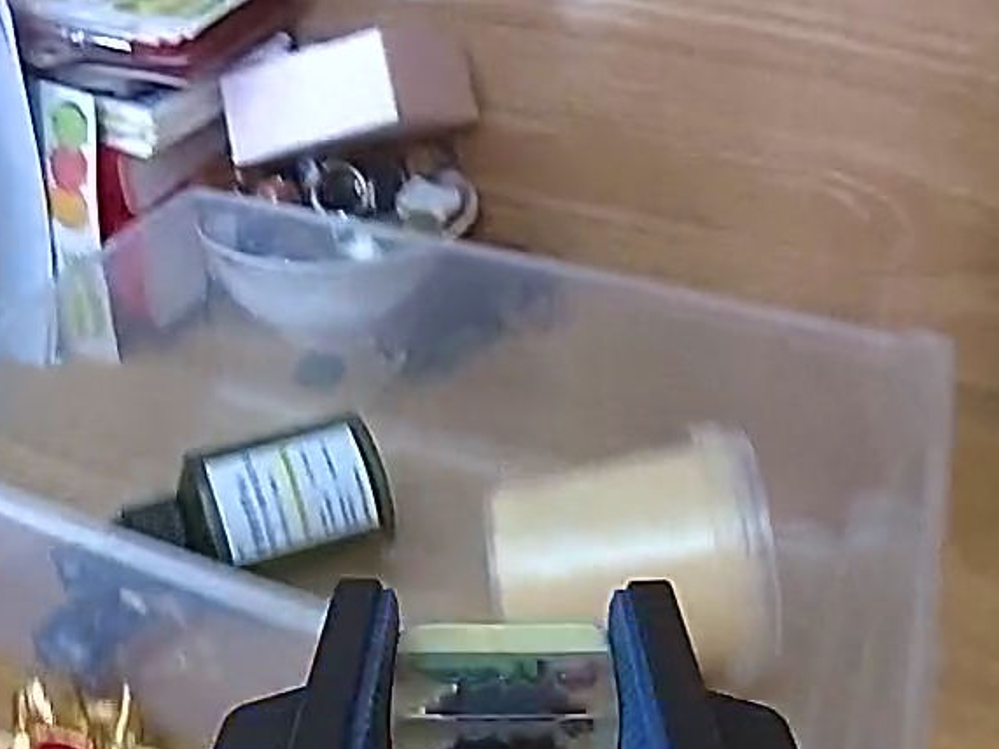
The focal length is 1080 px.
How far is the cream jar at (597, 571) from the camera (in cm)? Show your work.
Real size ≈ 6.5 cm
Edge pixels: (490, 586), (773, 548)
Size in pixels = √((773 − 490)² + (586 − 548)²) = 286 px
Distance from the camera = focal length × real size ÷ size in pixels = 1080 × 6.5 ÷ 286 = 24.5 cm
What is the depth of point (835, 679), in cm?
28.1
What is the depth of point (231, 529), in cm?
28.0
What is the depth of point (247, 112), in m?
0.39
